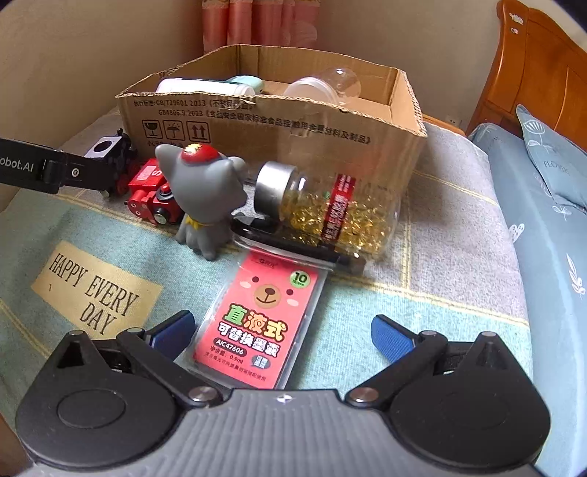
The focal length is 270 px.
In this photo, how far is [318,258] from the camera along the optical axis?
0.157 meters

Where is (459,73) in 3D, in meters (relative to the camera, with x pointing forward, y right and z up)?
(0.805, 0.754, 0.770)

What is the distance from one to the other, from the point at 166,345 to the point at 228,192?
0.083m

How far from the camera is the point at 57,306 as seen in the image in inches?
5.71

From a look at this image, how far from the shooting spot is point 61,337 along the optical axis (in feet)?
0.435

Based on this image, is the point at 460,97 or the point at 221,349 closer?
the point at 221,349

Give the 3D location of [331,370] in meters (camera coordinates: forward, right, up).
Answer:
(0.141, 0.026, -0.066)

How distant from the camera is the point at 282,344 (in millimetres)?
139

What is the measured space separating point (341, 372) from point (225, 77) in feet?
1.315

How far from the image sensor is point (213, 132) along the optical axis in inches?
7.52

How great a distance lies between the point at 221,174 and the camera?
133 millimetres

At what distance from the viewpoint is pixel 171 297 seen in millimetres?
161

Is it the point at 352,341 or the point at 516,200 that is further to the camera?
the point at 516,200

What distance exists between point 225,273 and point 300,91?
0.178 m

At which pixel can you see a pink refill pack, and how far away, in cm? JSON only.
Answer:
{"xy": [262, 323], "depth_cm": 14.5}

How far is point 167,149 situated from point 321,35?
1169 mm

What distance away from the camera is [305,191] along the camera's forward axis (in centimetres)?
16.9

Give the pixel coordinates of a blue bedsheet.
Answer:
[542,257]

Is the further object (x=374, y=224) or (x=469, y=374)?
(x=374, y=224)
